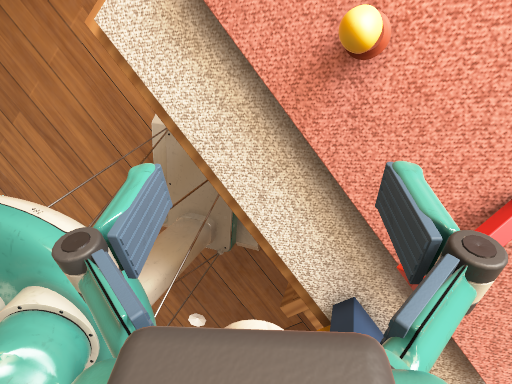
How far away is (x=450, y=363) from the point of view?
49.8cm

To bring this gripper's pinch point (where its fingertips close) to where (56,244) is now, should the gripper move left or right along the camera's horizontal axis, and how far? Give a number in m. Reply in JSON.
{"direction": "left", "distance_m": 0.070}

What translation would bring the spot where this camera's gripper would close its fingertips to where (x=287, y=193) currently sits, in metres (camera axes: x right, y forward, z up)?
(0.044, 0.348, -0.006)

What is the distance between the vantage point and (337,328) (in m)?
0.470

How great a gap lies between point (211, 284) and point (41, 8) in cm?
156.5

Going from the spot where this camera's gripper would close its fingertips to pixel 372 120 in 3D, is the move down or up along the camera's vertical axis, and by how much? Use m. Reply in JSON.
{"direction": "up", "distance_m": 0.087}

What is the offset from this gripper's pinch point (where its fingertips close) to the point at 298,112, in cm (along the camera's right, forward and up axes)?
(5.1, 26.6, 10.4)

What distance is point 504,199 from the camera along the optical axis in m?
0.362

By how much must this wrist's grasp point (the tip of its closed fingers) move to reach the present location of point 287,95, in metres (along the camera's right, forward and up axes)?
(0.035, 0.263, 0.125)

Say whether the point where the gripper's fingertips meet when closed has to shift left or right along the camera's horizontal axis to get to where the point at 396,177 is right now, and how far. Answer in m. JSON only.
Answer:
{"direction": "right", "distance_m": 0.048}

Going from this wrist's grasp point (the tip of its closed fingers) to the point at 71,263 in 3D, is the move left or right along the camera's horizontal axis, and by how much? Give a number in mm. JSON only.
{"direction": "left", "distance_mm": 63}

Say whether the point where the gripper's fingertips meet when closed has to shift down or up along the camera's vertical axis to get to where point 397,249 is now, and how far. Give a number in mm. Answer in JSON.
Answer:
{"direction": "down", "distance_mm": 26}

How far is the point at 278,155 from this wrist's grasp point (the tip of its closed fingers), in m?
0.336

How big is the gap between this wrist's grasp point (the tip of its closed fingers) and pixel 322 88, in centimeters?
28.9

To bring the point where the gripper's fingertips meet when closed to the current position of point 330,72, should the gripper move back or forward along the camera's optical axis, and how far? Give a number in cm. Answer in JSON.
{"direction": "forward", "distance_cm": 23.7}

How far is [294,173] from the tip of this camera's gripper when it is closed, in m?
0.338

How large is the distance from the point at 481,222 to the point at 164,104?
0.492m

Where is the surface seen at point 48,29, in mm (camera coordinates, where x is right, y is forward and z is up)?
(-975, 1398, 763)

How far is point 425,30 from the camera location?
33.0cm

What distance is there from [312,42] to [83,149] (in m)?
1.567
